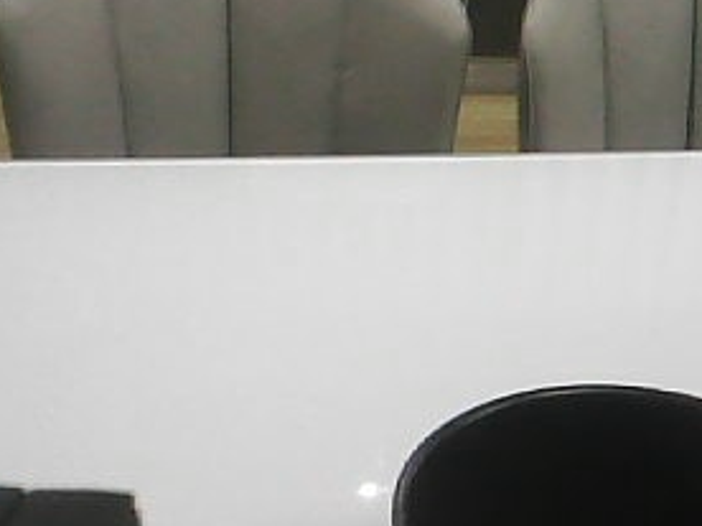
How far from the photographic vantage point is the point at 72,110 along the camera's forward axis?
1328 mm

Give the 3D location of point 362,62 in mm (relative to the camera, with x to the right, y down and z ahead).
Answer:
(13, -220, 1376)

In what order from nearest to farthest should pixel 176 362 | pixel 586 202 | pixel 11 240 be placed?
pixel 176 362, pixel 11 240, pixel 586 202

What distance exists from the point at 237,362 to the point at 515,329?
0.16 metres

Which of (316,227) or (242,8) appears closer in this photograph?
(316,227)

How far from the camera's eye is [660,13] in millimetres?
1415

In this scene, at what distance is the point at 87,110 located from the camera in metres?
1.34

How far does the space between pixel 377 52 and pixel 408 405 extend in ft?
2.56

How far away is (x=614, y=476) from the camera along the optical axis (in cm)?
49.9

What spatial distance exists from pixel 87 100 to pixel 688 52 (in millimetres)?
676

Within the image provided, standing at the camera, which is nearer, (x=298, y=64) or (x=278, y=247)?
(x=278, y=247)

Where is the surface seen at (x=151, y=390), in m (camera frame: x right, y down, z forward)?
(-0.102, 0.066, 0.656)

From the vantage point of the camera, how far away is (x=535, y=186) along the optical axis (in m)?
0.93

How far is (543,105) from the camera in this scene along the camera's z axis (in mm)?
1326

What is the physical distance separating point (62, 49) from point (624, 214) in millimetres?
670

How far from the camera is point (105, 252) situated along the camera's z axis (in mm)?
807

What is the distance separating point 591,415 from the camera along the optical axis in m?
0.49

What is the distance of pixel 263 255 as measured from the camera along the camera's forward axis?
808 millimetres

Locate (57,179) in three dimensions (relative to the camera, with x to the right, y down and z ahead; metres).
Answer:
(-0.206, -0.059, 0.915)

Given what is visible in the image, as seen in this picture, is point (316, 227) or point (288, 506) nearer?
point (288, 506)

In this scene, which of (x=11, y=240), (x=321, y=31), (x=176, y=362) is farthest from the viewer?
(x=321, y=31)

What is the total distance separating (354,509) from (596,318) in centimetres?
24.0

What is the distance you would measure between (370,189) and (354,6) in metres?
0.51
